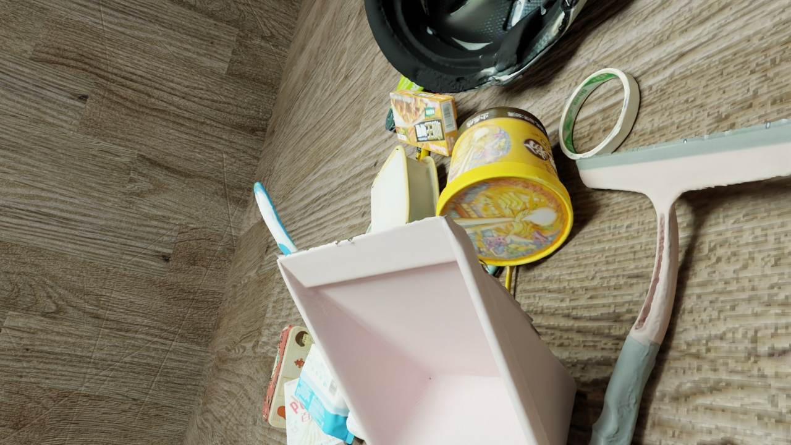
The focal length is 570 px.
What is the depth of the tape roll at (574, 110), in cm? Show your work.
Opposite edges: (599, 70), (599, 155)
Real size across the view ≈ 7.6 cm
Size in pixels = 155 - 70 = 85 px
Distance from the camera = focal length × real size / size in pixels = 570 × 7.6 / 85 = 51.0 cm
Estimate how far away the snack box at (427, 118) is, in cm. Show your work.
Opposite edges: (392, 116), (456, 116)
Real size across the view ≈ 9.0 cm
Size in pixels = 456 - 392 = 64 px
Distance from the camera = focal length × real size / size in pixels = 570 × 9.0 / 64 = 80.2 cm
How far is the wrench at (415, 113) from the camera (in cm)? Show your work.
Opposite edges: (389, 111), (434, 111)
Real size across the view ≈ 7.4 cm
Size in pixels = 434 - 389 = 45 px
Distance from the camera = focal length × real size / size in pixels = 570 × 7.4 / 45 = 93.7 cm
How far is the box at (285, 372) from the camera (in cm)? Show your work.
Opposite edges: (299, 326), (275, 427)
Real size across the view ≈ 18.2 cm
Size in pixels = √((299 - 275)² + (427 - 326)²) = 104 px
Distance from the camera = focal length × real size / size in pixels = 570 × 18.2 / 104 = 99.8 cm
